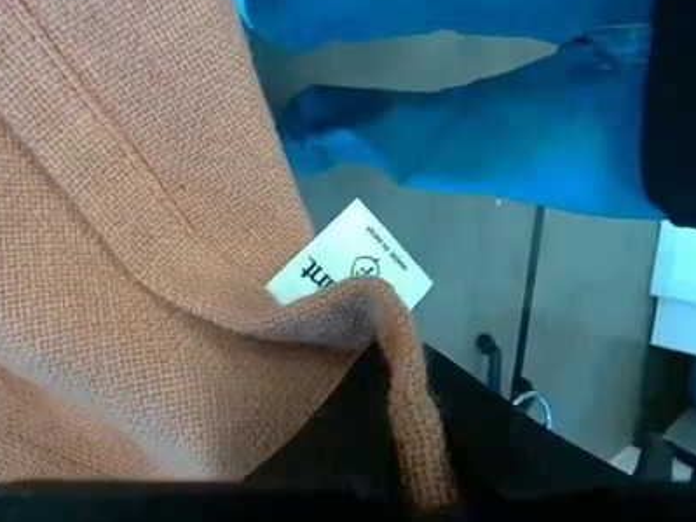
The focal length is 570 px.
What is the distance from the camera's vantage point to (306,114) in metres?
0.986

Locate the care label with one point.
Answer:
[351,271]

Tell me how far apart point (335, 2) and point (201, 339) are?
2.679ft

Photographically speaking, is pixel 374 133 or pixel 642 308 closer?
pixel 374 133

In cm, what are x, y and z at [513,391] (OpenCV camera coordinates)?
(59.4, 46.9, 202.1)

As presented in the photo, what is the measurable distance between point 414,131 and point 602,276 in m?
2.010

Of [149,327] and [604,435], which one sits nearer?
[149,327]

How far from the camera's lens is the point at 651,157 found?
53.3 centimetres

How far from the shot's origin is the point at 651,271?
2.984 metres

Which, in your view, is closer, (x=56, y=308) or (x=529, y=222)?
(x=56, y=308)

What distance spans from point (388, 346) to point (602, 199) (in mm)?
578

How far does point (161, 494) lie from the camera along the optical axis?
3.3cm

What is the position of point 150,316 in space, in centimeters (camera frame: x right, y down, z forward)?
(-4.3, 1.2, 12.2)

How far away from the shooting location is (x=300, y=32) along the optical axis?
924 mm

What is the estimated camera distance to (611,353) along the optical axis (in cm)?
272.8

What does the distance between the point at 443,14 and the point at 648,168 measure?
0.340m

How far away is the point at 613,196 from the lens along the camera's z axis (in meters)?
0.590

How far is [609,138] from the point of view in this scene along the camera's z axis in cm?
56.5
